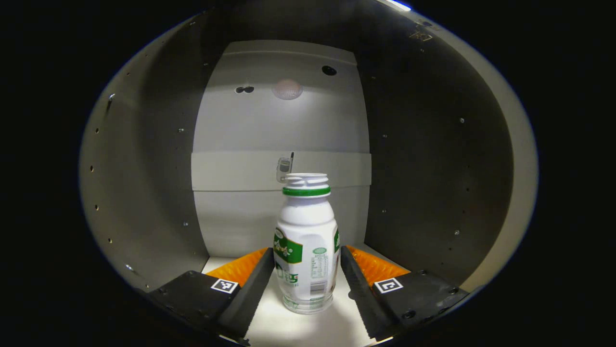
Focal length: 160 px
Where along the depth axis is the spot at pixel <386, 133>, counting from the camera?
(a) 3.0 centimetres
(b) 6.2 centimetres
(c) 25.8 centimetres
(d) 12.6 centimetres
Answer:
(c) 25.8 centimetres
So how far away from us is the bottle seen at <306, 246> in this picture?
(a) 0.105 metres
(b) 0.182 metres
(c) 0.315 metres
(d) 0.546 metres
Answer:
(a) 0.105 metres
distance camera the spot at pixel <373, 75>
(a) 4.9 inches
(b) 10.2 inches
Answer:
(b) 10.2 inches
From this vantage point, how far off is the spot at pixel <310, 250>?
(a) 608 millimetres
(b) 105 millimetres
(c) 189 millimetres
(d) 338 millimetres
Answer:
(b) 105 millimetres
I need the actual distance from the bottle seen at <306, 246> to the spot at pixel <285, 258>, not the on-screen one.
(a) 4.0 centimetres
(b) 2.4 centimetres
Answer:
(b) 2.4 centimetres
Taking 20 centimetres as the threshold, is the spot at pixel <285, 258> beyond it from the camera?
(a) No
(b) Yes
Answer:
(a) No
